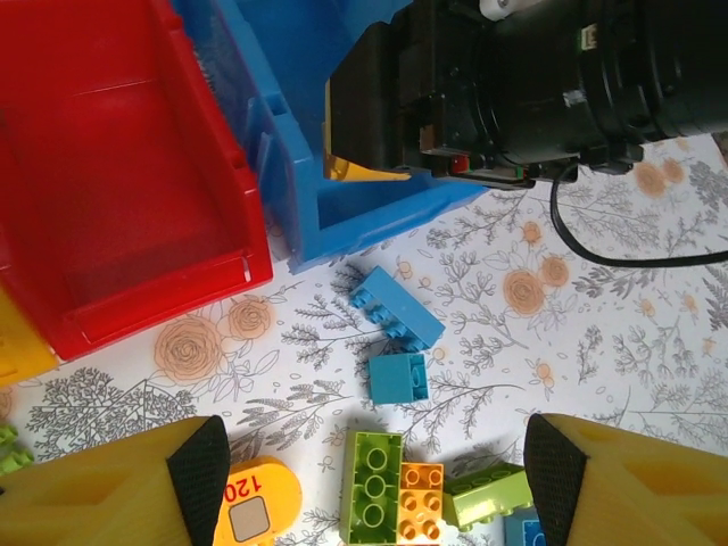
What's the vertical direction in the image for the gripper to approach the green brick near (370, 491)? down
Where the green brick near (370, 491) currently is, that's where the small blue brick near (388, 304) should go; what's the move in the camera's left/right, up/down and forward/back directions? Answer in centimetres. left 1.2; down 11.5; back 2.0
